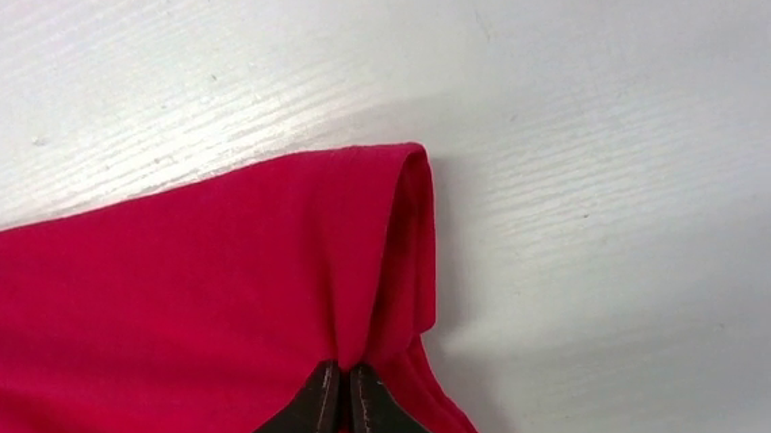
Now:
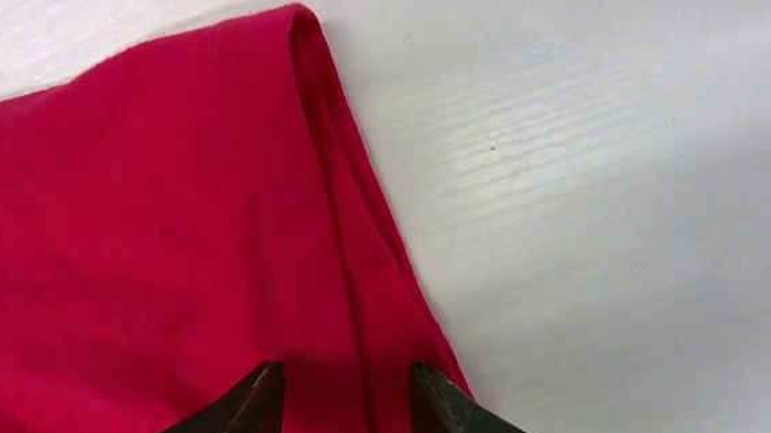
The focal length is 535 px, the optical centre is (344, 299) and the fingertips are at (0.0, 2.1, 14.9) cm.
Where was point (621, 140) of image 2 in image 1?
[704, 212]
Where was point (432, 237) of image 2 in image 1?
[525, 290]
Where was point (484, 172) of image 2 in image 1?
[577, 236]
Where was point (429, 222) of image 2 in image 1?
[524, 277]
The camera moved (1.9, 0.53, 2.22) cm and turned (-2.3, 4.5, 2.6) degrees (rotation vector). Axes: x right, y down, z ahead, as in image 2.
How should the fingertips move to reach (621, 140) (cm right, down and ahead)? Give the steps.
Same point in image 1: (704, 212)
Lens distortion: small
With the camera's turn undone = (704, 212) rotated by (2.3, -4.5, -2.6) degrees = (644, 180)
Shift in y = 180 - 140 = 40 px
Pixels from centre = 180 - 299 = -119 px
Depth = (focal length * move down - pixels from centre * move ahead) / shift = (535 * 0.53 - (-119) * 2.22) / 40 = (283.55 - (-264.18)) / 40 = 547.73 / 40 = 13.7 cm
Right of the camera = (x - centre x) * depth / focal length = (621 - 344) * 13.7 / 535 = 7.1 cm
Down from the camera = (y - centre y) * depth / focal length = (140 - 299) * 13.7 / 535 = -4.1 cm
Offset = (right, down, depth) - fingertips = (7.1, -4.1, 13.7) - (0.0, 2.1, 14.9) = (7.1, -6.2, -1.2) cm
Between the fingers? no
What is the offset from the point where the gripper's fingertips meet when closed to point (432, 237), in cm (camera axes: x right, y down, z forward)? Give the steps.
Same point in image 1: (525, 290)
Lens distortion: small
With the camera's turn undone = (525, 290) rotated by (2.3, -4.5, -2.6) degrees = (479, 262)
Shift in x = 479 - 432 = 47 px
Pixels from centre = 479 - 344 = 135 px
Depth = (focal length * move right - pixels from centre * move ahead) / shift = (535 * 1.9 - 135 * 2.22) / 47 = (1016.5 - 299.7) / 47 = 716.8 / 47 = 15.3 cm
Right of the camera = (x - centre x) * depth / focal length = (432 - 344) * 15.3 / 535 = 2.5 cm
Down from the camera = (y - centre y) * depth / focal length = (237 - 299) * 15.3 / 535 = -1.8 cm
Offset = (right, down, depth) - fingertips = (2.5, -1.8, 15.3) - (0.0, 2.1, 14.9) = (2.5, -3.9, 0.4) cm
Between the fingers? no
